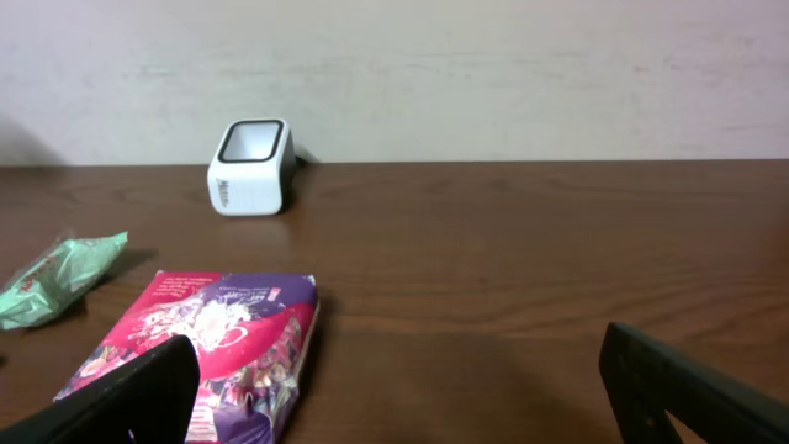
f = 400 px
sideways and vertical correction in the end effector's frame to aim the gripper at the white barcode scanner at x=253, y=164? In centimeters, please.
Left 16.5 cm; down 6.4 cm.

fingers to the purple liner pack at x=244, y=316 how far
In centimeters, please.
18.9 cm.

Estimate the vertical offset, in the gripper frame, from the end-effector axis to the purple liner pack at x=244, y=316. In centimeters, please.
Down 9.2 cm.

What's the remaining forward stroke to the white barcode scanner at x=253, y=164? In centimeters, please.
38.2 cm.

